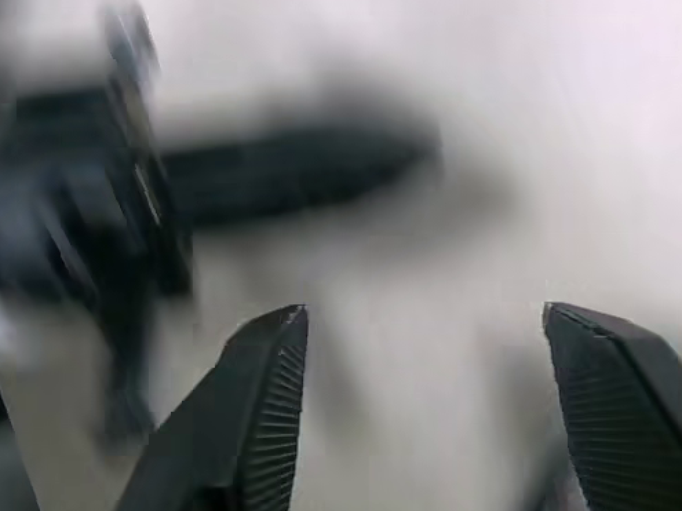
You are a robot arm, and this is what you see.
For this image, determine the depth of pixel (368, 411).
(A) 12 inches
(B) 7 inches

(B) 7 inches

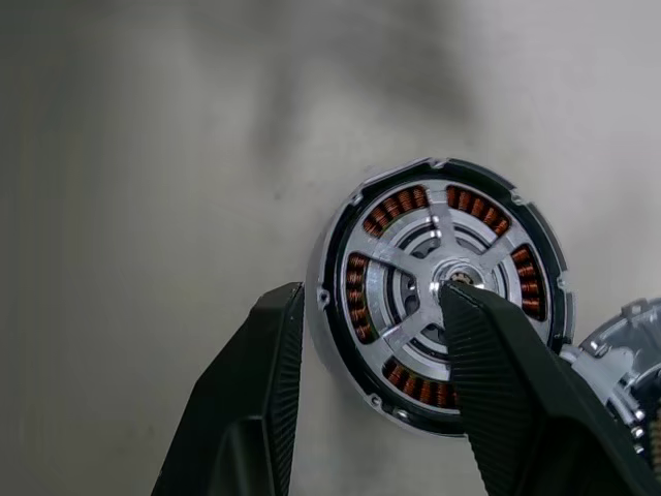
For this image, determine the depth of pixel (265, 128).
(A) 2 inches
(B) 6 inches
(C) 4 inches
(D) 1 inch

(B) 6 inches

